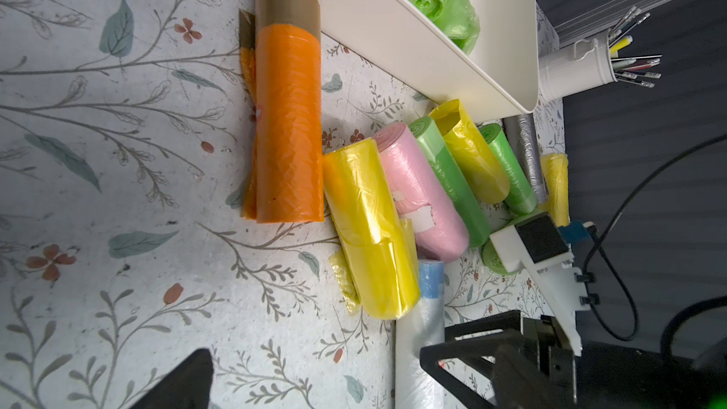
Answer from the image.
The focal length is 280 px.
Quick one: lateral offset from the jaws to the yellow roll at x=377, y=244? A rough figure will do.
Right 2 cm.
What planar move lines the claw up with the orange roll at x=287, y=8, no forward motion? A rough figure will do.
Left 4 cm, then up 11 cm.
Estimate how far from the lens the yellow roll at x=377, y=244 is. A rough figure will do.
21 cm.
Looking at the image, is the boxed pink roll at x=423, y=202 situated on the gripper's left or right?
Right.
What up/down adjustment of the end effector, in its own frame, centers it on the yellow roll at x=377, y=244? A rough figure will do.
Down 3 cm.
